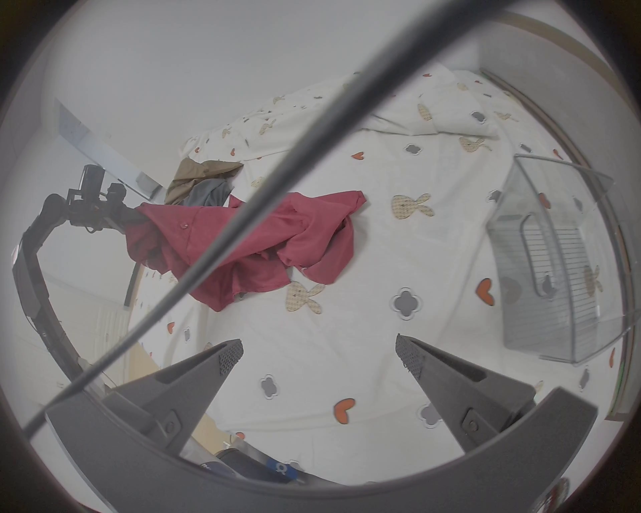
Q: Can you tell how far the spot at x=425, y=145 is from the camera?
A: In camera coordinates, the spot at x=425, y=145 has a depth of 34.0 centimetres.
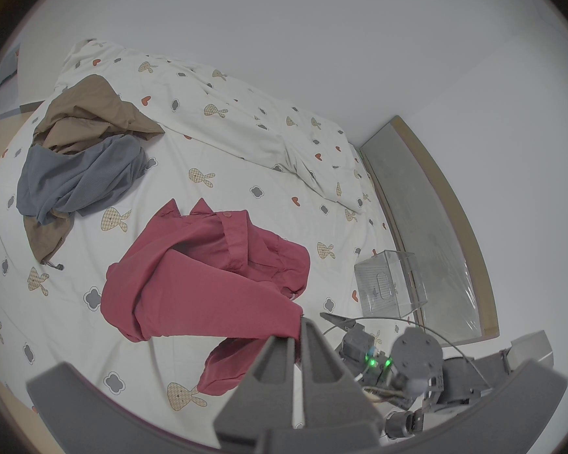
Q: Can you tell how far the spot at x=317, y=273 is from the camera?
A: In camera coordinates, the spot at x=317, y=273 has a depth of 51.0 centimetres.
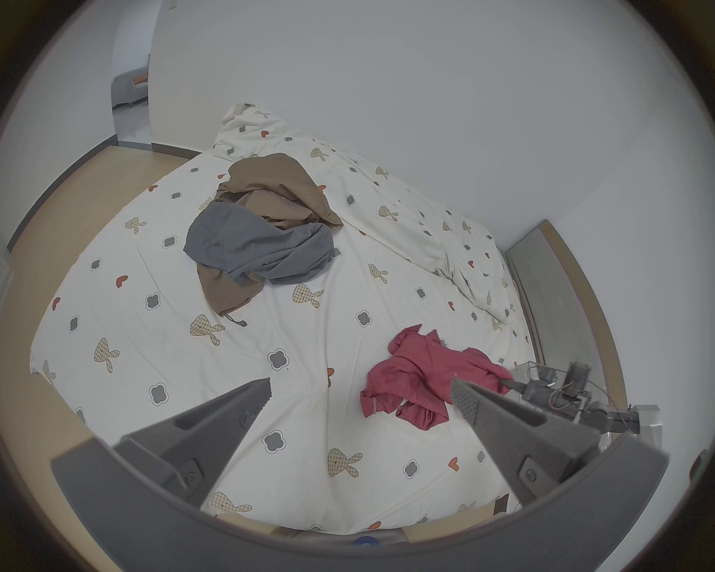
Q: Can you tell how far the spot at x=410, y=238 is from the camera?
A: In camera coordinates, the spot at x=410, y=238 has a depth of 72.9 centimetres.
